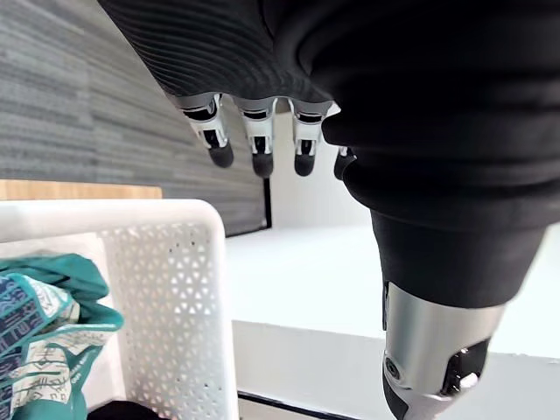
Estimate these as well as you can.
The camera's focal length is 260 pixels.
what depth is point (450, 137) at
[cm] 4.3 centimetres
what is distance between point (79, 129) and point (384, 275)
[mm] 811 millimetres
